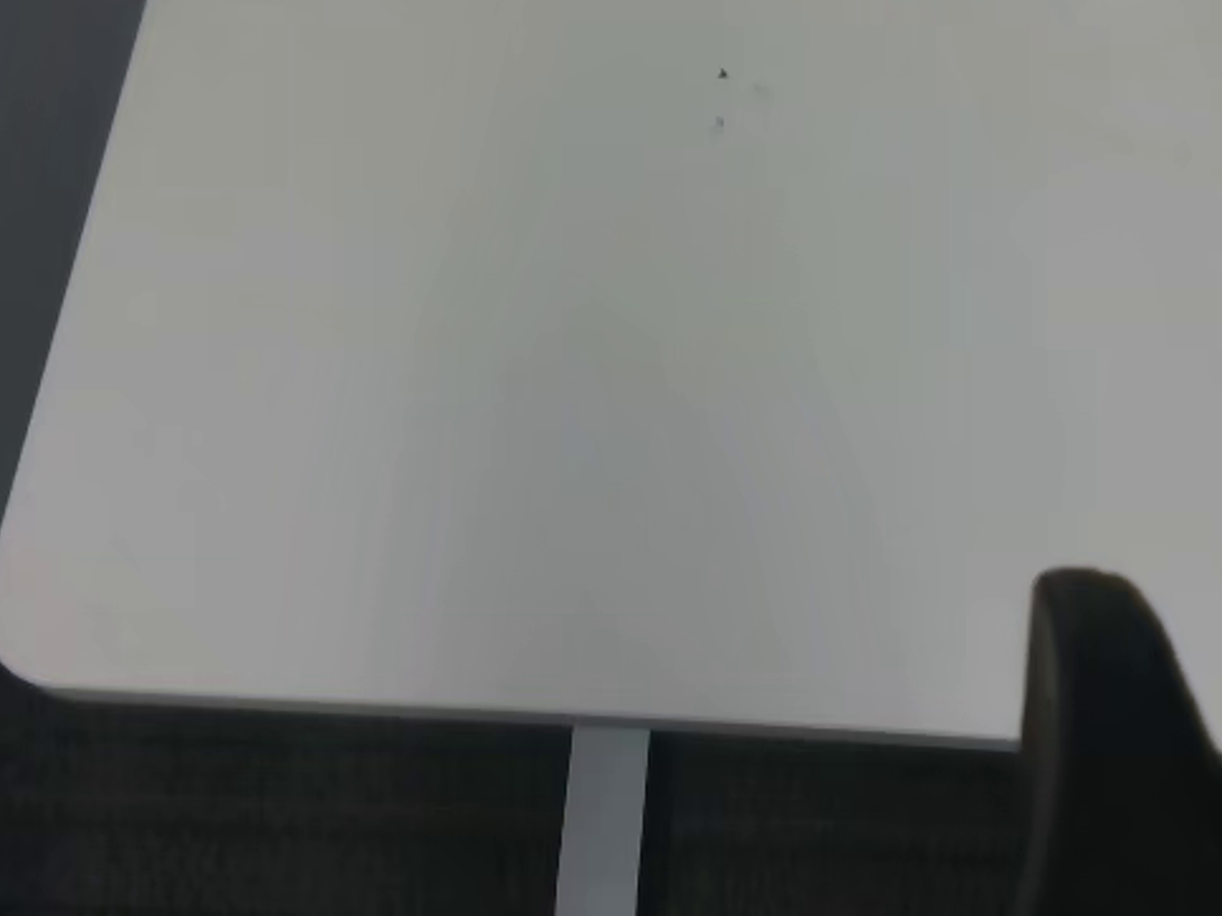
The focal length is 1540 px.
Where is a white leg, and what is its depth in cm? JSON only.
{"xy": [598, 879], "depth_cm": 114.4}
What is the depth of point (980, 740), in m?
0.467
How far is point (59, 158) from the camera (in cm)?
105.4
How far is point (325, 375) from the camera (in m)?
0.518
